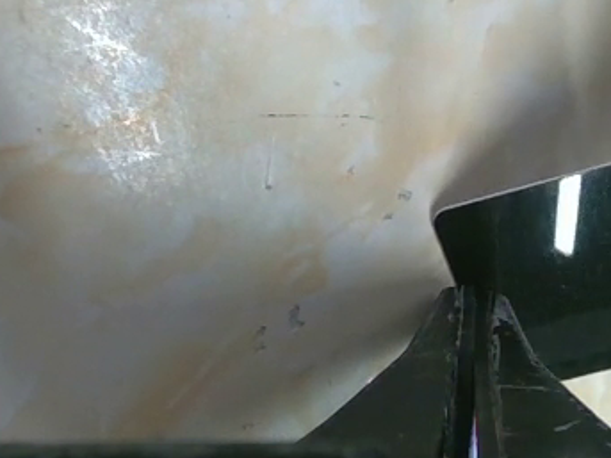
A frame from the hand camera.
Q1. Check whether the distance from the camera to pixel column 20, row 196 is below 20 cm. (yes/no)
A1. Yes

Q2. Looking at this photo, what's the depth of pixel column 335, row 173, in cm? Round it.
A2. Roughly 12 cm

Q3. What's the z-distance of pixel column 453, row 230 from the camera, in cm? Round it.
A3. Roughly 14 cm

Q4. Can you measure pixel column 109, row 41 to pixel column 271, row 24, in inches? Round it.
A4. Roughly 1 in

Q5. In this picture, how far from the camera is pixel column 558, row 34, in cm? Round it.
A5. Roughly 15 cm

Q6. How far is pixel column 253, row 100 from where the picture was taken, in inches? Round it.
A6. Roughly 4 in

